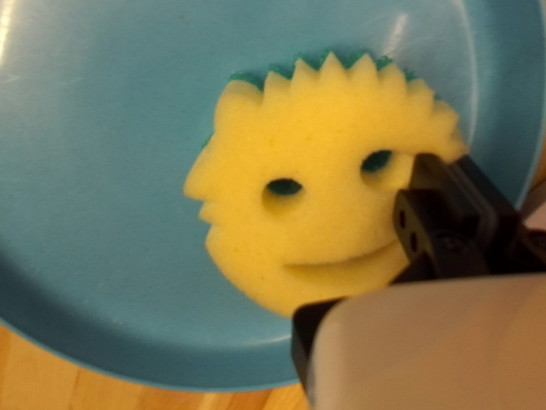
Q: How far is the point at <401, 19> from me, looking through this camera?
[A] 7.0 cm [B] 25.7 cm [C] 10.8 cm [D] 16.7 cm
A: [D]
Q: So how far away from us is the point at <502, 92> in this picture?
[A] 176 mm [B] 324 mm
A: [A]
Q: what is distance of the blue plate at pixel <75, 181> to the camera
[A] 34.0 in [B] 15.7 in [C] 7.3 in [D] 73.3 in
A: [C]
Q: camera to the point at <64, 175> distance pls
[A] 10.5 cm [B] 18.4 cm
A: [B]
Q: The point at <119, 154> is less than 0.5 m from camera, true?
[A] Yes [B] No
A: [A]
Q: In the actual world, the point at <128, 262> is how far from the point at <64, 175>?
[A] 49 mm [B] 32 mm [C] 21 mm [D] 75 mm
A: [A]
